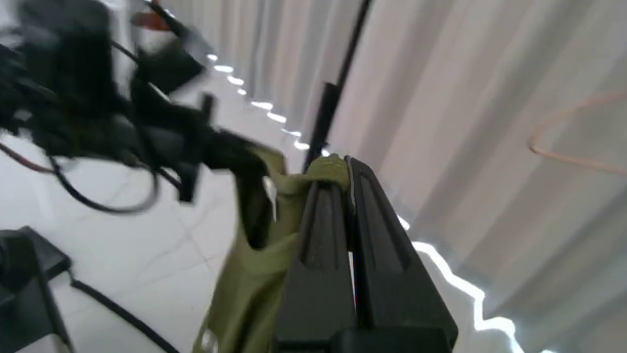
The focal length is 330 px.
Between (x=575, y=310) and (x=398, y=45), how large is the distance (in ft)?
3.51

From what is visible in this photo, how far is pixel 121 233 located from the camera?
115.5cm

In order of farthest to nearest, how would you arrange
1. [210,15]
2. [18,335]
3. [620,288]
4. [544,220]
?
1. [210,15]
2. [544,220]
3. [620,288]
4. [18,335]

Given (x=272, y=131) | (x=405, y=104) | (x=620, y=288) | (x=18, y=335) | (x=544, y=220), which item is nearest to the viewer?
(x=18, y=335)

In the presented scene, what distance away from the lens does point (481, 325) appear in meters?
1.18

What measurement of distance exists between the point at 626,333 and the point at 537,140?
60.1 cm

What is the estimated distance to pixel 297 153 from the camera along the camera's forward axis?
1.76 meters

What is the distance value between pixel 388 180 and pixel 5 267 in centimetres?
130.7

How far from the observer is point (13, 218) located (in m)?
1.09

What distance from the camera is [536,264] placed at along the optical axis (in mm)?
1059

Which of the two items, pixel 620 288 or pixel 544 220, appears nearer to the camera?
pixel 620 288

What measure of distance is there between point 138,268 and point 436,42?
1279 millimetres

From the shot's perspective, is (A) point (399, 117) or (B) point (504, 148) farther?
(A) point (399, 117)

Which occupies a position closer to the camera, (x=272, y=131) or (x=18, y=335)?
(x=18, y=335)

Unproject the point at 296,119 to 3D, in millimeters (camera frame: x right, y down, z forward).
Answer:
(-93, -317, 1849)

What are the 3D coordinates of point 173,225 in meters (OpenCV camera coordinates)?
(-0.519, 0.183, 1.237)

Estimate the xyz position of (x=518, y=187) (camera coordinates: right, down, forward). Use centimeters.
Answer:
(67.1, 3.7, 107.8)

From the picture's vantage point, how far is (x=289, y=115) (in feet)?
6.10

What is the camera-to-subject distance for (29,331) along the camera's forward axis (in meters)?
0.42

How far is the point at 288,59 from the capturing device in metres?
1.77

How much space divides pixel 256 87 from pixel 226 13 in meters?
0.57

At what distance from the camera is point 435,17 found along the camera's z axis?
1.17 m

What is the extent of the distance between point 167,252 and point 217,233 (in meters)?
0.19
